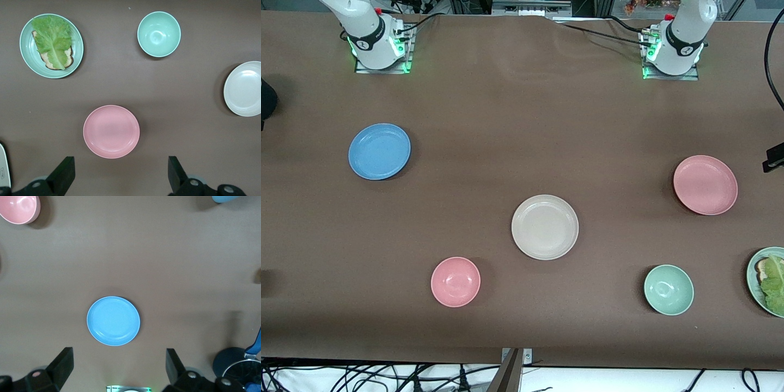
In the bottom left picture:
### fingertips to the light blue plate seen at (113, 321), forward component along the gripper's axis only?
That'd be 0.434 metres.

### How far must the arm move sideways so the gripper is aligned with the light blue plate seen at (113, 321)?
Should be 0.054 metres to the left.

